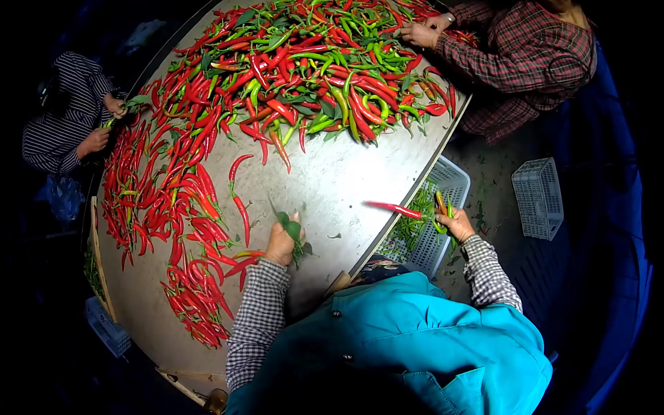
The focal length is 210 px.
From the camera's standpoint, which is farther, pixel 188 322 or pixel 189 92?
pixel 188 322

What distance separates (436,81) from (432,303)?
2.142ft

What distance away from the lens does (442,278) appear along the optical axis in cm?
129.7

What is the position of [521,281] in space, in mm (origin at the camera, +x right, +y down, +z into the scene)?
(1900, 719, 1429)

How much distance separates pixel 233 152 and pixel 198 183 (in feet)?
0.467

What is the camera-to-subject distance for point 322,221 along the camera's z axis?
562 mm

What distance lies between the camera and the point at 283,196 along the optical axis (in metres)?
0.561

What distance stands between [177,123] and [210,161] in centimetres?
23.4

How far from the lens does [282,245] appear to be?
0.408m

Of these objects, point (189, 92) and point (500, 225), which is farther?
point (500, 225)

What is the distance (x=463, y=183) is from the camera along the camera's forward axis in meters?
1.008

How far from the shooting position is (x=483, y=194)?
1328 mm

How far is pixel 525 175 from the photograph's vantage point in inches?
45.10

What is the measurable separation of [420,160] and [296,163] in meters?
0.342

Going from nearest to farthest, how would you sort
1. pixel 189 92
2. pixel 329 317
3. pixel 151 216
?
pixel 329 317 < pixel 189 92 < pixel 151 216

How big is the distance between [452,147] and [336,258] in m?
1.301

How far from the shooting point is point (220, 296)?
0.548 m

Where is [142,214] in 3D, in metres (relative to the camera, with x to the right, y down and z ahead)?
(-0.728, 0.015, 0.565)

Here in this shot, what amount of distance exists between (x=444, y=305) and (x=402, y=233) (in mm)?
1050

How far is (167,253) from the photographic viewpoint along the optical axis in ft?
1.820

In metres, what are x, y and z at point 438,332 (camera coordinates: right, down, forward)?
(0.119, 0.139, 0.191)

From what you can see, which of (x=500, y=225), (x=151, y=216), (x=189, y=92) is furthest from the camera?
(x=500, y=225)

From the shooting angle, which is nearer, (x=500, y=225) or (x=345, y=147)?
(x=345, y=147)
